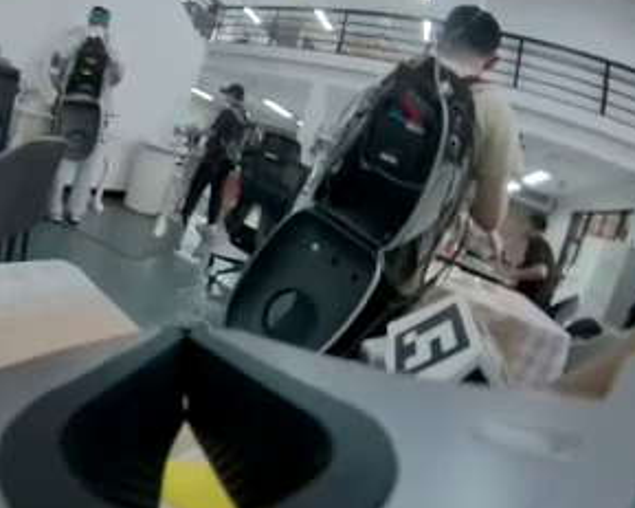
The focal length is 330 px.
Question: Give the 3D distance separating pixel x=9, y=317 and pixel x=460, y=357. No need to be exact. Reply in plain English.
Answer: Approximately 0.5m.

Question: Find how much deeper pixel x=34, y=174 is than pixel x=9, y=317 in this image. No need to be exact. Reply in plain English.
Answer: Depth difference is 0.4m.

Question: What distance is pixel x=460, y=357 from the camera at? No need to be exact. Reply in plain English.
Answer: Somewhere near 0.2m.

